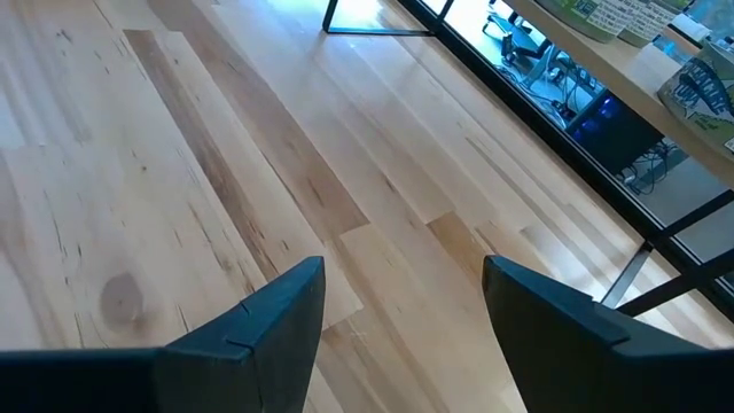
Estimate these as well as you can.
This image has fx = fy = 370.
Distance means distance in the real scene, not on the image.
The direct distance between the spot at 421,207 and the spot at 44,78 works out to 0.268 metres.
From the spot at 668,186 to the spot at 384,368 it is 3.285 metres.
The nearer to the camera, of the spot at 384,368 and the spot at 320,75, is the spot at 384,368.
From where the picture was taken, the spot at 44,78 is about 0.232 metres away.
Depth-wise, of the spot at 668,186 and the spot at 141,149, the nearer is the spot at 141,149.
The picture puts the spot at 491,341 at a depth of 0.245 metres.
